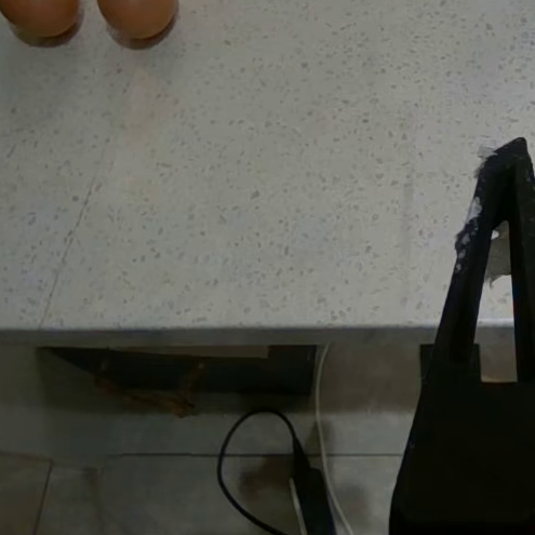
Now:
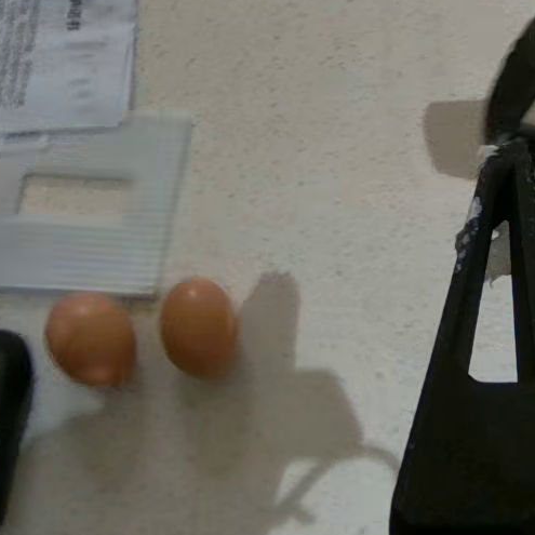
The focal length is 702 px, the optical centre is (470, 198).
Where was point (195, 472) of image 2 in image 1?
[107, 126]
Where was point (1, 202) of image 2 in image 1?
out of view
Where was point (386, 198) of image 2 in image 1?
out of view
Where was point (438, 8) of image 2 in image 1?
out of view
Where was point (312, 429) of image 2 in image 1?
[228, 102]
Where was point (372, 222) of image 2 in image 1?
out of view
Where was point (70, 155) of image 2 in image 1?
out of view
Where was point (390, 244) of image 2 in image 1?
out of view
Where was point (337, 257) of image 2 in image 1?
out of view
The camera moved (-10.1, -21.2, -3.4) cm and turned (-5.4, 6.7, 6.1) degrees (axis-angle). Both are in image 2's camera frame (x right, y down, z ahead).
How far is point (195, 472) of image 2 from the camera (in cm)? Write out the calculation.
In image 1: (107, 126)
Lens distortion: small
Without the rotation = (107, 126) rotated by (5.4, -6.7, -6.1) degrees = (-20, 98)
Disparity in y = 98 − 472 = -374 px
Pixels from centre = 98 − 198 = -100 px
Depth = (focal length × move down − pixels from centre × move ahead) / disparity = (702 × (-21.2) − (-100) × (-3.4)) / (-374) = (-14882.4 − 340) / (-374) = -15222.4 / (-374) = 40.7 cm
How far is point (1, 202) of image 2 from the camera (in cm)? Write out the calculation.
In image 1: out of view, so can't triangulate
Depth ≈ 44.7 cm
